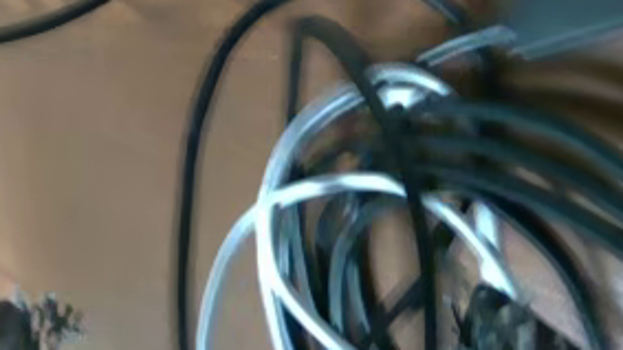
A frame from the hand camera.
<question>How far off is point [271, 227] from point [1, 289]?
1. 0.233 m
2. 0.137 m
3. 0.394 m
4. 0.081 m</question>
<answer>3.</answer>
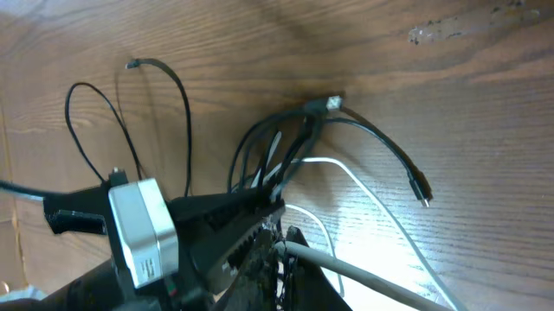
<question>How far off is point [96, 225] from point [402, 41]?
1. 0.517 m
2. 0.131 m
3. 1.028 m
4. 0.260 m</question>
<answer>4.</answer>
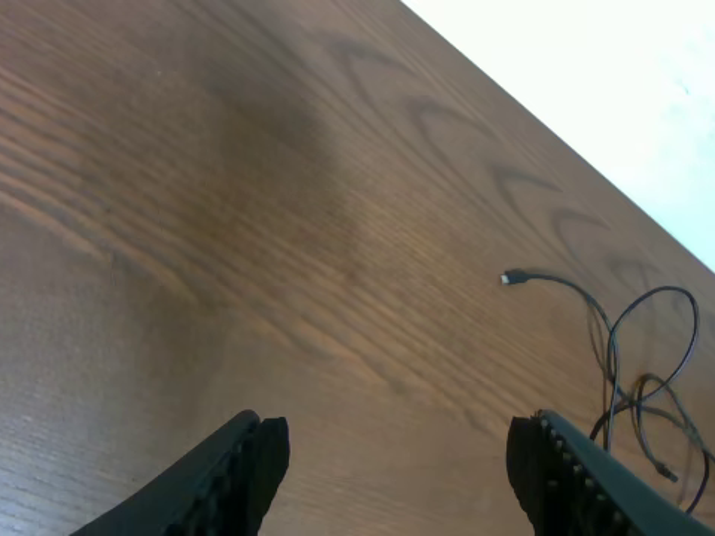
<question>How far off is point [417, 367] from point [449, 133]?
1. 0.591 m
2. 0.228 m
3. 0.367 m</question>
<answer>2.</answer>
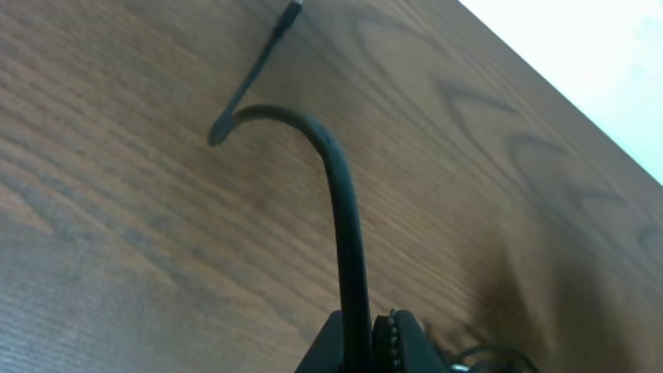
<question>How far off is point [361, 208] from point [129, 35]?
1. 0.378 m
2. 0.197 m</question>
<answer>2.</answer>
